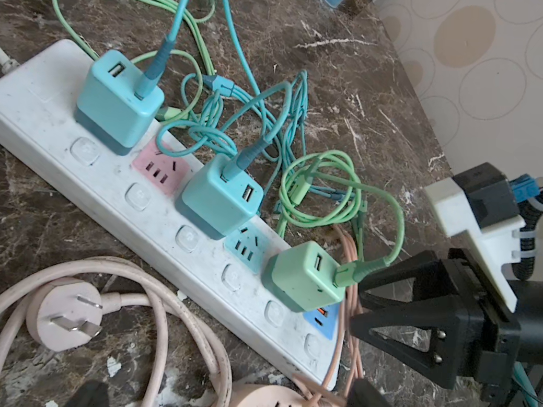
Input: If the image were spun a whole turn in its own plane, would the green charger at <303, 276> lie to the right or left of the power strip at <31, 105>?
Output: right
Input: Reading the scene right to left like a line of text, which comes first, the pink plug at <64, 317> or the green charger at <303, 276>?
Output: the green charger
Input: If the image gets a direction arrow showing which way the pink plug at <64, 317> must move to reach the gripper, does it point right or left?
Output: right
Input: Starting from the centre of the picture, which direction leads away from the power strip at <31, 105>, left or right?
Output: right
